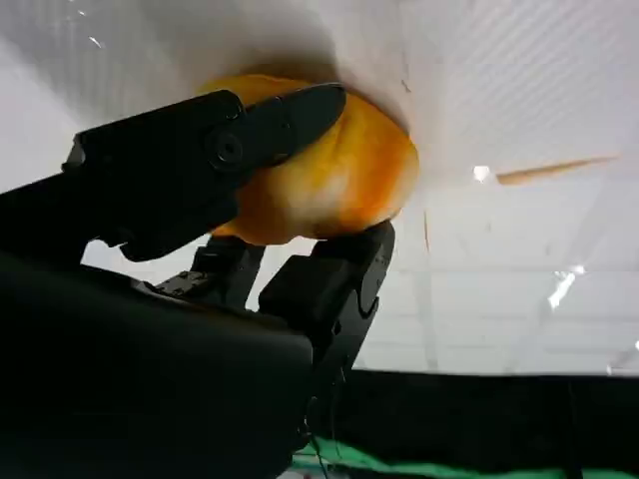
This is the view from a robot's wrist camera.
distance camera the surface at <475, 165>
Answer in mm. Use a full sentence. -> Along the camera's viewing axis, the surface at <475, 165> is 159mm out.
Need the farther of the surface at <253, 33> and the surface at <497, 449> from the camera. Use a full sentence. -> Of the surface at <253, 33> and the surface at <497, 449>, the camera is farther from the surface at <497, 449>.
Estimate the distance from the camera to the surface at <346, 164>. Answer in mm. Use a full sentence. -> In camera coordinates, the surface at <346, 164> has a depth of 111mm.
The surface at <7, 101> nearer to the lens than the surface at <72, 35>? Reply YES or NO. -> NO
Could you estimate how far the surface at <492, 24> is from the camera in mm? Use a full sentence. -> Seen from the camera, the surface at <492, 24> lies at a depth of 109mm.
